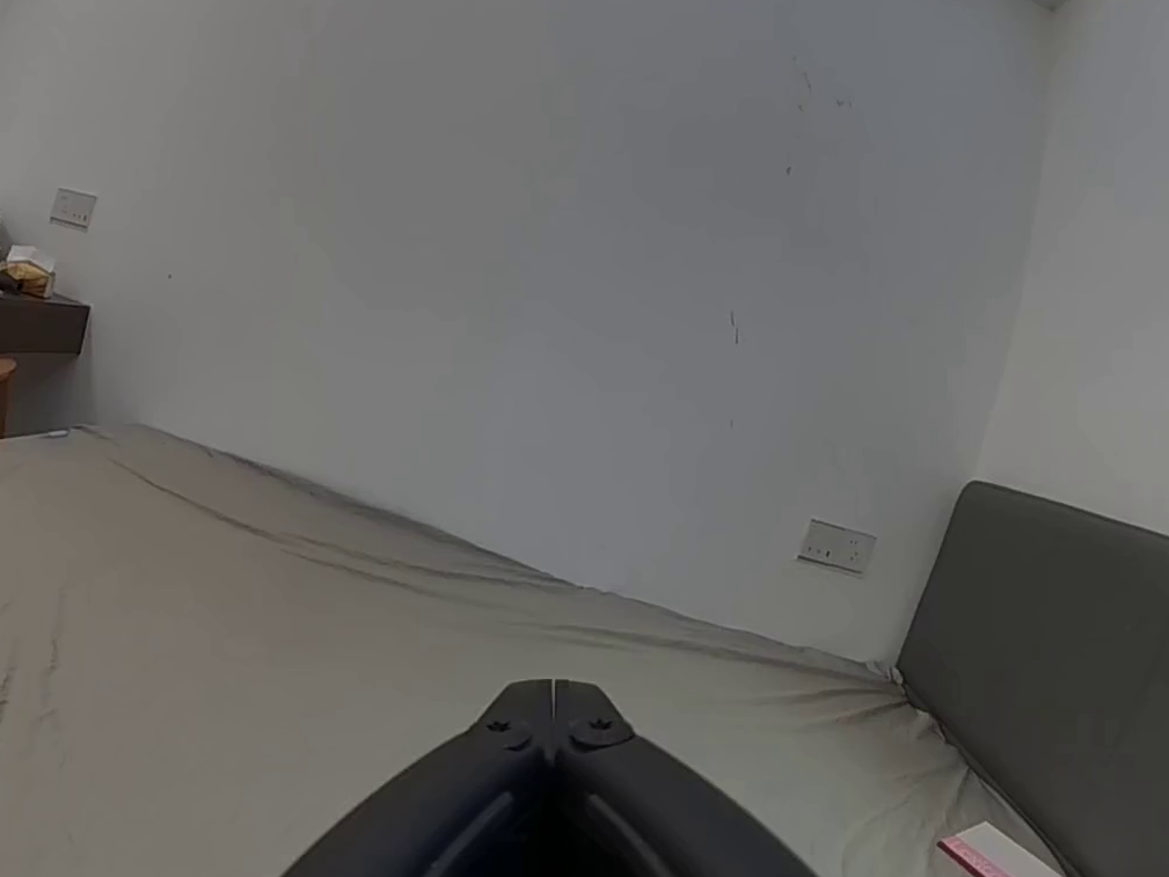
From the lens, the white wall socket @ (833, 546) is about 1.415m away.
